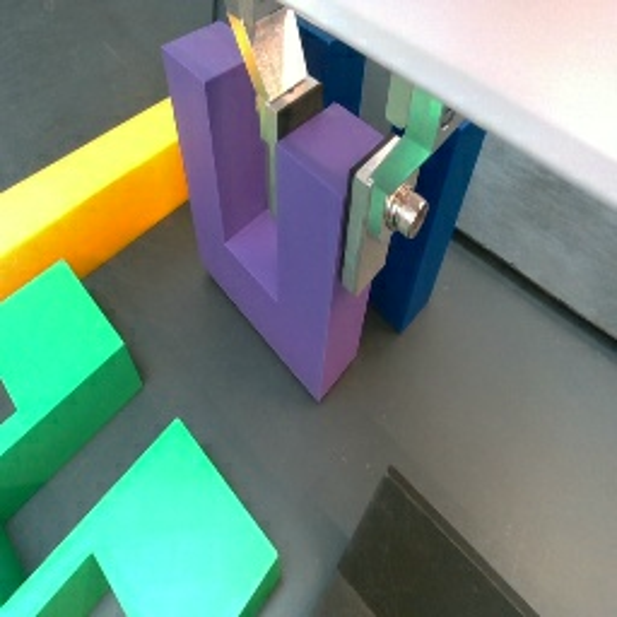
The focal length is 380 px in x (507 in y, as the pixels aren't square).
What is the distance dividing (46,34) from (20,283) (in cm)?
15.3

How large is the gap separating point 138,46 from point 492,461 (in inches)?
13.21

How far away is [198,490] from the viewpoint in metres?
0.144

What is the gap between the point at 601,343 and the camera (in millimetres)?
222

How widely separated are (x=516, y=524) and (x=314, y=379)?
0.107 metres

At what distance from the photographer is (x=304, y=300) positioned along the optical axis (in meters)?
0.176

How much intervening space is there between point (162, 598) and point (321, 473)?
79mm

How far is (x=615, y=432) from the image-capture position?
19.5cm

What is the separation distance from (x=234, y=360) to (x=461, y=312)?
13.7 centimetres

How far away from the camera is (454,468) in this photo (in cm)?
18.3

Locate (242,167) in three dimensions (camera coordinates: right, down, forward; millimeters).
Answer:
(-31, -57, 200)

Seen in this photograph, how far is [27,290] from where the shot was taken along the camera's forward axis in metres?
0.187

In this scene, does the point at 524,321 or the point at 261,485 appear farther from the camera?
the point at 524,321

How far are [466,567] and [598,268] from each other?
168mm

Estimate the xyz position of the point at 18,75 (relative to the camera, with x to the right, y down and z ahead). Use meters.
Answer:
(-0.195, -0.121, 0.257)

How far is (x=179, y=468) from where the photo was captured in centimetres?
14.8

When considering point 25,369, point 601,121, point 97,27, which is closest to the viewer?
point 601,121

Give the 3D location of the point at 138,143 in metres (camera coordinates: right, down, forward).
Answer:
(-0.102, -0.079, 0.236)

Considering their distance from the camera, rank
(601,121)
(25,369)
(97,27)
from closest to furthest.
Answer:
(601,121) < (25,369) < (97,27)

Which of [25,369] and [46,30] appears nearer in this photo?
[25,369]

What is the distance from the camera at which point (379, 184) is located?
122 mm

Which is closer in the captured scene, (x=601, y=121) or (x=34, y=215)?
(x=601, y=121)

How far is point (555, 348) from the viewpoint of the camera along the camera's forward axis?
219 millimetres
